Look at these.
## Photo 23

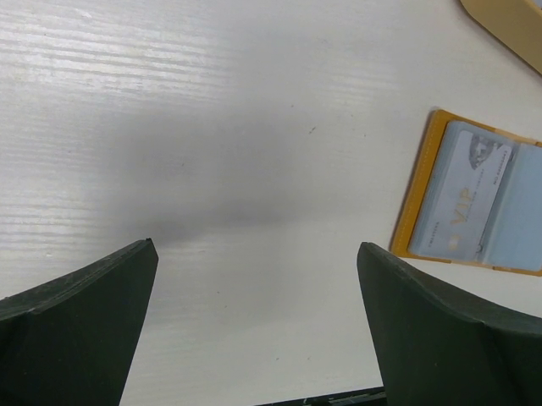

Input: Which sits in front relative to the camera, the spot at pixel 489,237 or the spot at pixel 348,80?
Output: spot at pixel 348,80
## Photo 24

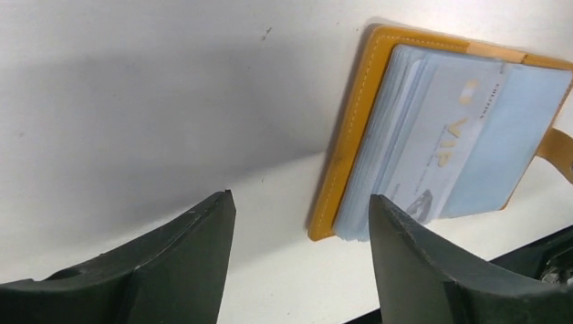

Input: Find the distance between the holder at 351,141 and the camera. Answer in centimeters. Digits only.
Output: 16.9
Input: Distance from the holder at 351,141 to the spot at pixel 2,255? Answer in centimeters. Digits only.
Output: 13.1
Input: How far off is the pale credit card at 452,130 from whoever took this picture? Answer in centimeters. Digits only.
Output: 18.2
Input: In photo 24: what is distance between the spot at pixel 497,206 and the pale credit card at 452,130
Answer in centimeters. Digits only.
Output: 10.2
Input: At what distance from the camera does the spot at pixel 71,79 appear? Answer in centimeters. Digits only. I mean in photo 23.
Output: 18.0
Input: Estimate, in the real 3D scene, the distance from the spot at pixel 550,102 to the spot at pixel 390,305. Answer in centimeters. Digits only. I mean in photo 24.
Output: 17.9
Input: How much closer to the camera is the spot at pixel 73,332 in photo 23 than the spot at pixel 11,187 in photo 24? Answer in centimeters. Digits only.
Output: 3.7
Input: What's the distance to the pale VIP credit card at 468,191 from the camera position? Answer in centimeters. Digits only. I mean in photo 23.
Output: 25.8
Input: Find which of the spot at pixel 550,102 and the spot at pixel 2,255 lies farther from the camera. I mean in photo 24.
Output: spot at pixel 550,102
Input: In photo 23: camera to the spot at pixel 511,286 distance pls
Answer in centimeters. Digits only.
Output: 31.3
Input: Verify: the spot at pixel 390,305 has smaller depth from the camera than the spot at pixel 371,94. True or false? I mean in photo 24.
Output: true
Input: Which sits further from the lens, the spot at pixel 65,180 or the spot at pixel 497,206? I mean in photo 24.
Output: spot at pixel 497,206
